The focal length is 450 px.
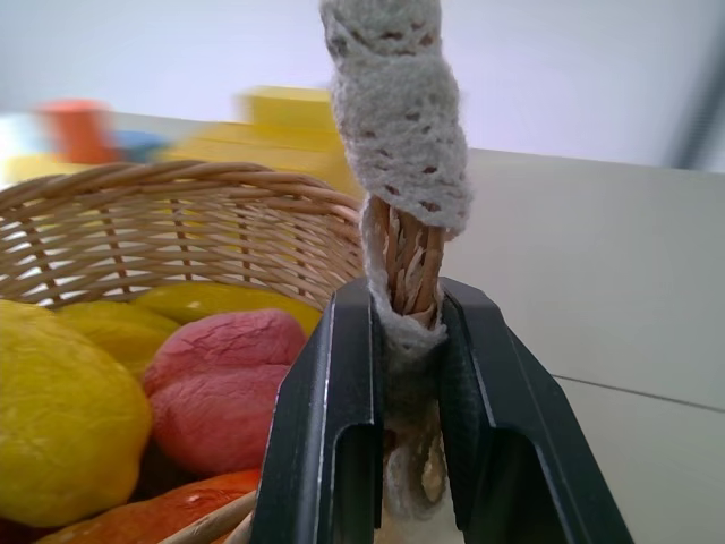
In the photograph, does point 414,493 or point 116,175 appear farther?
point 116,175

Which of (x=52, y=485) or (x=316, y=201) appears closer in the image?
(x=52, y=485)

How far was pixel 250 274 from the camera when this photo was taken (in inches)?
9.61

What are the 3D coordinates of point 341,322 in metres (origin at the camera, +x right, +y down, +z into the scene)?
(-0.002, 0.008, 0.069)

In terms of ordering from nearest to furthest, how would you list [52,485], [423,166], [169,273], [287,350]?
[423,166] → [52,485] → [287,350] → [169,273]

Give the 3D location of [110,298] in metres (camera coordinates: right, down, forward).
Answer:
(-0.130, 0.014, 0.235)

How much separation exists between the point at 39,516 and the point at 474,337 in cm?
13.9

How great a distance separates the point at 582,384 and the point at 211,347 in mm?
198

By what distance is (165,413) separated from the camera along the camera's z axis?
157mm

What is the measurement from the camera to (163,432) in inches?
6.15

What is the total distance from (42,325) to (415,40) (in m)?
0.15

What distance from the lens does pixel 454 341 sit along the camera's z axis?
6.9 centimetres

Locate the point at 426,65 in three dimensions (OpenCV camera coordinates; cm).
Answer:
(1.0, -3.0, 6.5)

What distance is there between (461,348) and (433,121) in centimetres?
3.4

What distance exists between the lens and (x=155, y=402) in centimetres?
16.0

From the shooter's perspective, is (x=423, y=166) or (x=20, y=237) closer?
(x=423, y=166)

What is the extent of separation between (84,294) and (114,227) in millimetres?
38

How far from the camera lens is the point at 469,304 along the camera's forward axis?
0.07 meters

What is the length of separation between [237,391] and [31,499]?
6.4 cm

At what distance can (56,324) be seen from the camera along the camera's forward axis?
0.15 meters

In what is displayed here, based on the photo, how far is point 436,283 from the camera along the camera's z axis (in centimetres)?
7.4

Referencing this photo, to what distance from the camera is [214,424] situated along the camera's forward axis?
0.502 ft

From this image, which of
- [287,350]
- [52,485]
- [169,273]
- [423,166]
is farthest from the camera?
[169,273]
